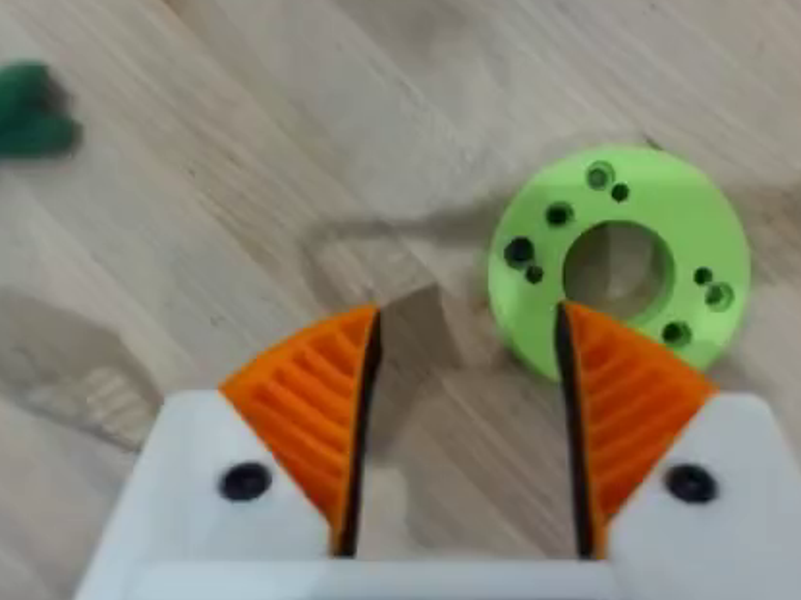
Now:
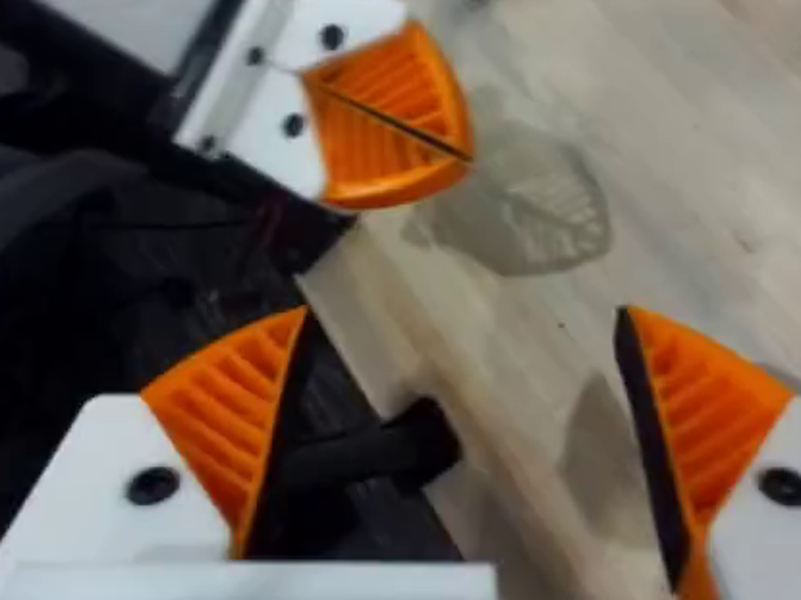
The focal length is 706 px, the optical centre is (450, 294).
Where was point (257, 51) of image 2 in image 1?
out of view
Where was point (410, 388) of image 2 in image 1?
out of view
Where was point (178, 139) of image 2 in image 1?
out of view
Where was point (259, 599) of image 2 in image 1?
on the gripper
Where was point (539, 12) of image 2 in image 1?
[0, 234]
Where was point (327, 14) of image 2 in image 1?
out of view
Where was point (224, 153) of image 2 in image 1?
out of view
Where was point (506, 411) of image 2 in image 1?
out of view
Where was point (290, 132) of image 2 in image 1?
out of view
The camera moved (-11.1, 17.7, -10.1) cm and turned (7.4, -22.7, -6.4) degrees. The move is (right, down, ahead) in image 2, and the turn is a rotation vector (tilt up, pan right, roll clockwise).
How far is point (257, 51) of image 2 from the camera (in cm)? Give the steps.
In image 1: out of view, so can't triangulate
Depth: about 28.3 cm
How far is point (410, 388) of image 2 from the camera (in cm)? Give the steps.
In image 1: out of view, so can't triangulate
Depth: about 45.4 cm
